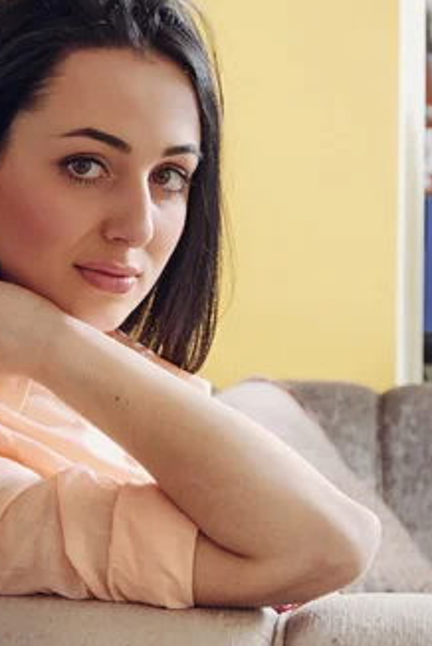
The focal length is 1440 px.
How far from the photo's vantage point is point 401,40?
293 centimetres

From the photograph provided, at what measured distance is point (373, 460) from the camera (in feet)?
7.96

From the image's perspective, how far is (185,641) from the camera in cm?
90

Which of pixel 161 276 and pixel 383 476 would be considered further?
pixel 383 476

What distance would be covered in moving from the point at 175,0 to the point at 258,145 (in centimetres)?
178

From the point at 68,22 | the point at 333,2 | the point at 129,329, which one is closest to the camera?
the point at 68,22

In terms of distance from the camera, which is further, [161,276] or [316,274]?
[316,274]

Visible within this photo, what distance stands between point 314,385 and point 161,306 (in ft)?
3.94

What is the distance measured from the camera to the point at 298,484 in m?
0.98

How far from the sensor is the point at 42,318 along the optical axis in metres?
1.03

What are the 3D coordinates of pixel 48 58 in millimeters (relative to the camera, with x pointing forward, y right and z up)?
(1097, -129, 203)

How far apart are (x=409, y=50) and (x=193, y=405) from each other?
2.14 m

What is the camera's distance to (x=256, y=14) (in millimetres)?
2923

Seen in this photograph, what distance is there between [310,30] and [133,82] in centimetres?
190

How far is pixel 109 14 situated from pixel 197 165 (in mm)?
143

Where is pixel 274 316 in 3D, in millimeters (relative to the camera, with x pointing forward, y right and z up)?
(2982, 120, 15)

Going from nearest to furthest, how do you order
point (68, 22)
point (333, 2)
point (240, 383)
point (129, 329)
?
point (68, 22) → point (129, 329) → point (240, 383) → point (333, 2)

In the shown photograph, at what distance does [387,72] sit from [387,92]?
0.13ft

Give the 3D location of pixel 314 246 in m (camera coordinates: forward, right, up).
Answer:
(2.97, 0.20, 0.16)

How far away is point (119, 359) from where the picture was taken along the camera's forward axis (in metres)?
1.01

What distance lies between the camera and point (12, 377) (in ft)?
3.66

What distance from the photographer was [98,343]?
1.02 m

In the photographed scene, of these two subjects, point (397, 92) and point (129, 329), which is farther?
point (397, 92)
